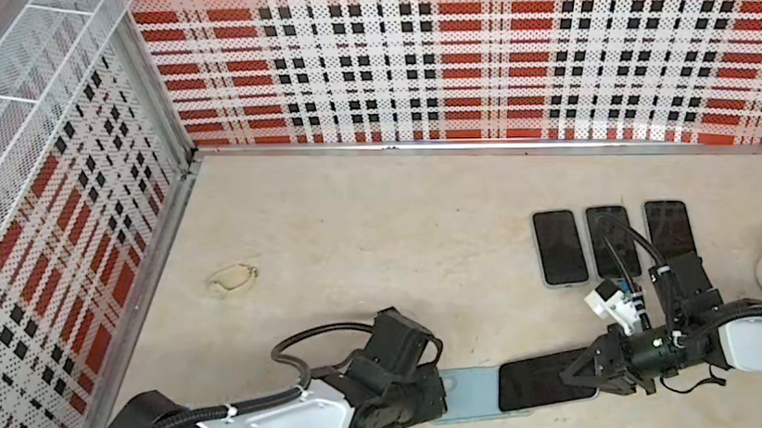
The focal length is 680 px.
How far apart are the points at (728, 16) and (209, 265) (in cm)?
91.1
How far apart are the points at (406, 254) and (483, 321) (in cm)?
17.4
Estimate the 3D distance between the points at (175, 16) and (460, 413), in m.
0.745
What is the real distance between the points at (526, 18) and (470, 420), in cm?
62.0
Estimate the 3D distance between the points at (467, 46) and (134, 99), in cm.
55.8
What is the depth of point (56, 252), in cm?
91.4
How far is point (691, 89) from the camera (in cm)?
120.1
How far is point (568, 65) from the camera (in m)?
1.163
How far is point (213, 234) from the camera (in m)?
1.132
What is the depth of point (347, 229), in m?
1.130
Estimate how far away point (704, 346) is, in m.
0.723
